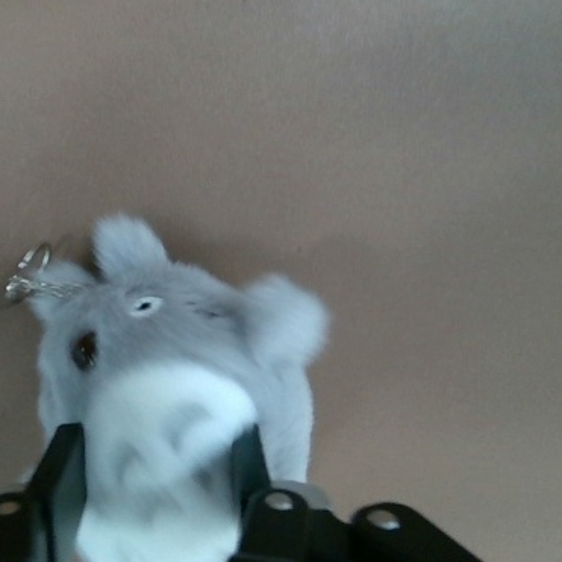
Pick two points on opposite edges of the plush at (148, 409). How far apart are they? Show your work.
Physical size ≈ 8.0 cm
Edge pixels: (40, 394), (309, 432)
Apparent size = √((309 - 40)² + (432 - 394)²) = 272 px
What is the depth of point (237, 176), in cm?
20.1
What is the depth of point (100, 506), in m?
0.15
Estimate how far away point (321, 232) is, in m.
0.20
